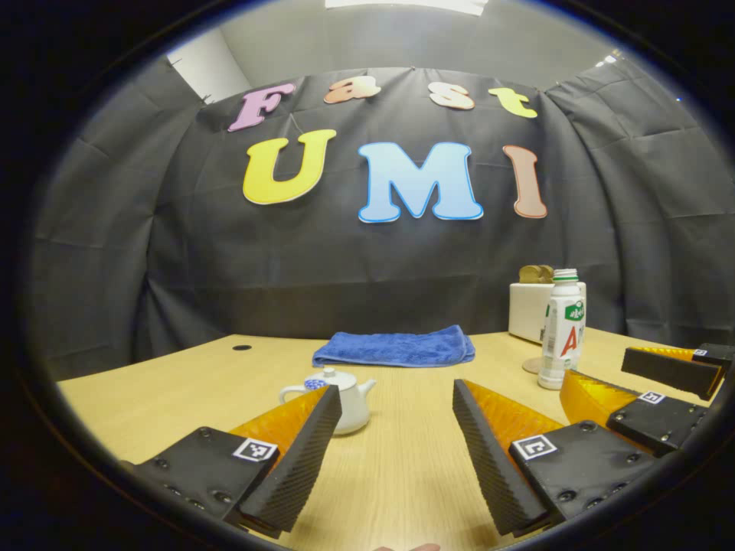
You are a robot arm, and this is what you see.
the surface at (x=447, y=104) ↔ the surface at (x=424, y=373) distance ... 111 centimetres
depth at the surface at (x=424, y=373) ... 43 centimetres
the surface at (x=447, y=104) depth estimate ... 75 centimetres
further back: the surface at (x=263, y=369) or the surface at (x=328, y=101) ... the surface at (x=328, y=101)
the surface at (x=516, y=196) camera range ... 70 centimetres
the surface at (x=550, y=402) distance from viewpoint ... 23 centimetres
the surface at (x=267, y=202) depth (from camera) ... 77 centimetres
